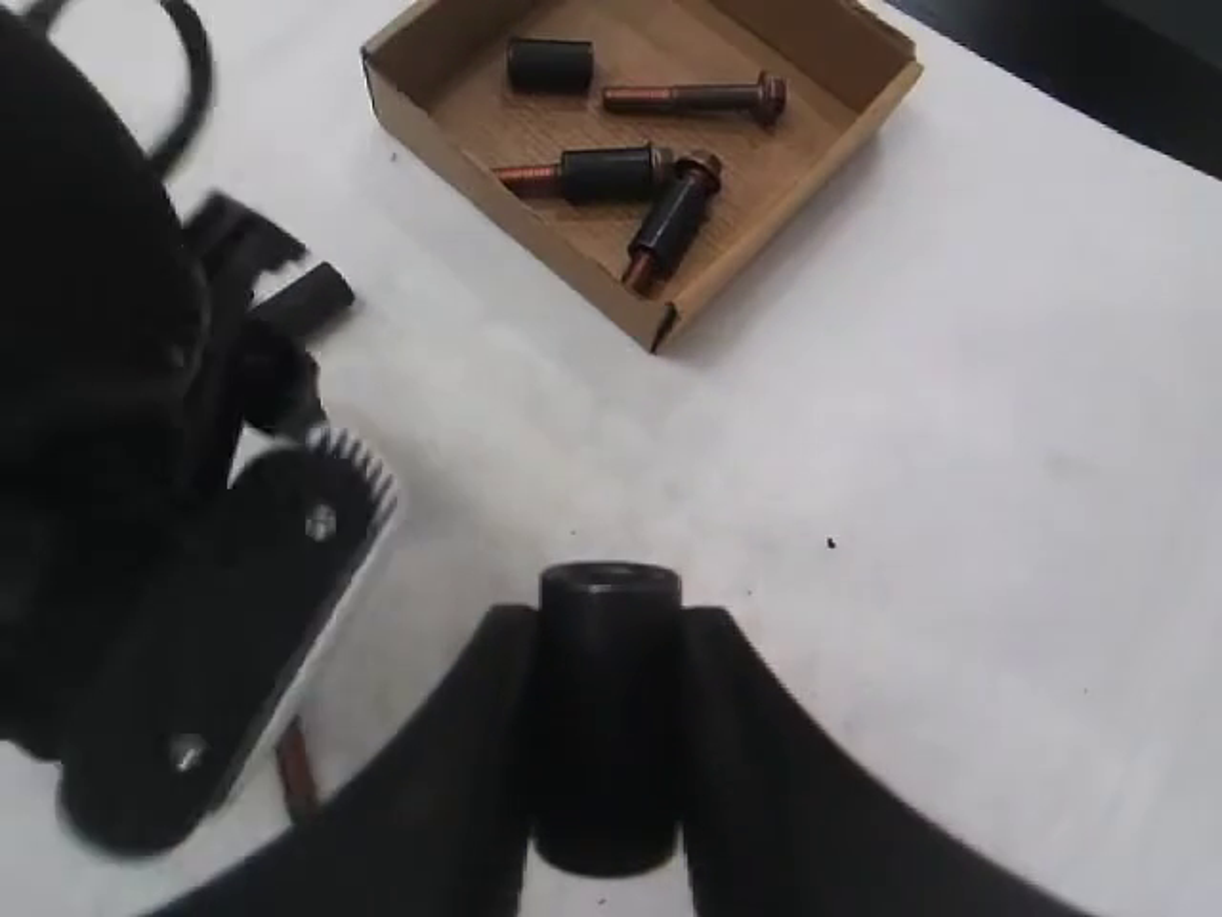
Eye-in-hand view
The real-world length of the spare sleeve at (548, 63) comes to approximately three centimetres.
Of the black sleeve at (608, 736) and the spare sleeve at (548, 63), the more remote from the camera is the spare sleeve.
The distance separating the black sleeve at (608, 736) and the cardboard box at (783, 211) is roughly twenty-six centimetres.
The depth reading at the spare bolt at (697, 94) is thirty-eight centimetres.
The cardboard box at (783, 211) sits thirty-three centimetres from the camera.
